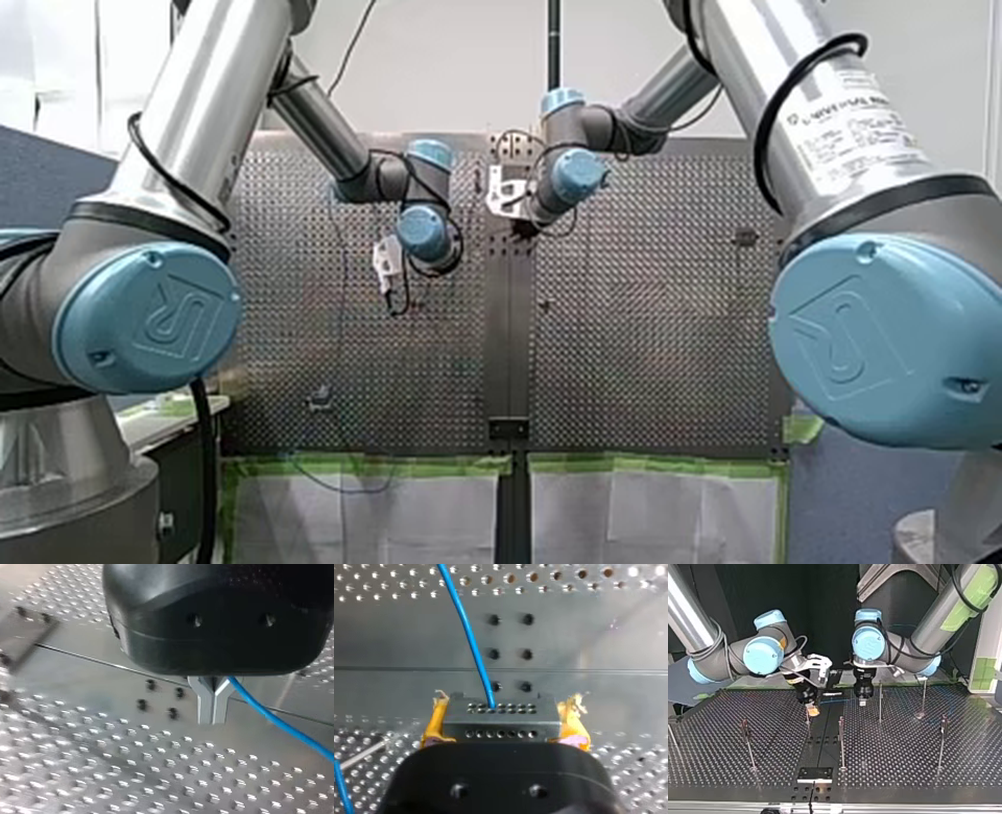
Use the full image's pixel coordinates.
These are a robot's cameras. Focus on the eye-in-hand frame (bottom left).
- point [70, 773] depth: 25.5 cm.
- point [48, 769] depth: 25.5 cm.
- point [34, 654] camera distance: 34.7 cm.
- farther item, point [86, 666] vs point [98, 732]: Point [86, 666].
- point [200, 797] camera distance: 25.2 cm.
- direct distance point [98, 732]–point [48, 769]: 4.9 cm.
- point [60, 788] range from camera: 24.5 cm.
